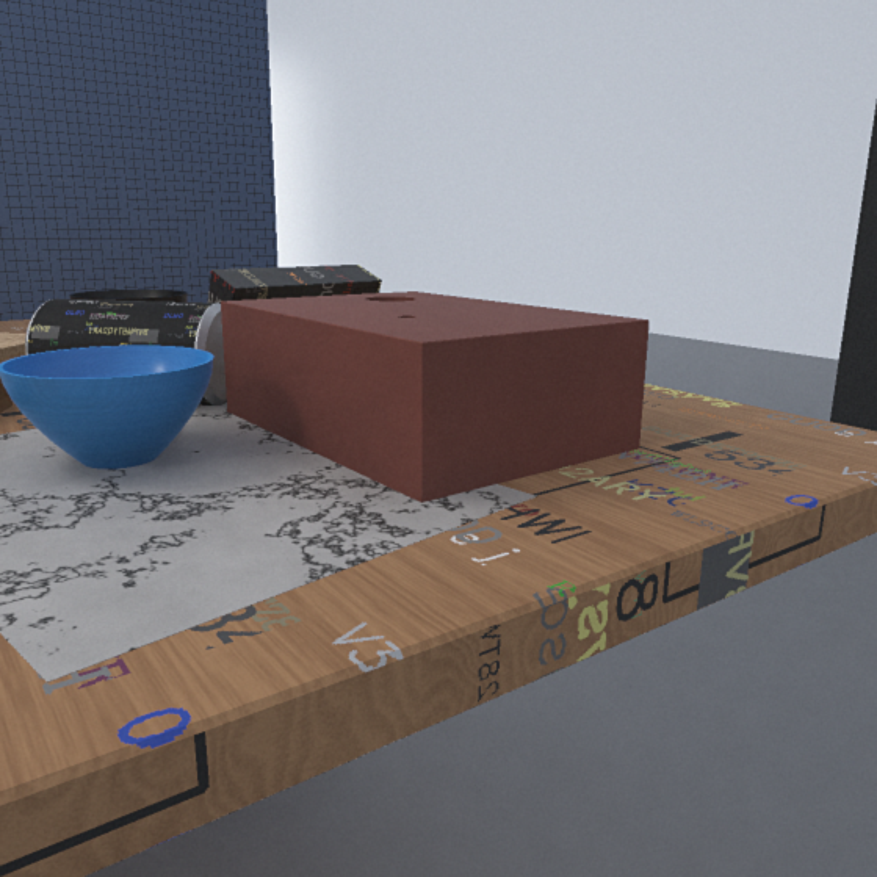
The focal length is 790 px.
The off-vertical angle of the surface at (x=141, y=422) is 31 degrees.
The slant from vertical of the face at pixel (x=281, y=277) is 69 degrees.
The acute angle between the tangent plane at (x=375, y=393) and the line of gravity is 0 degrees.
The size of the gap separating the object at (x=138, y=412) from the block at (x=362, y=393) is 1.4 inches.
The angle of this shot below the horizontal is 15 degrees.
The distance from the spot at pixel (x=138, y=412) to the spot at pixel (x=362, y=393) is 4.0 inches.
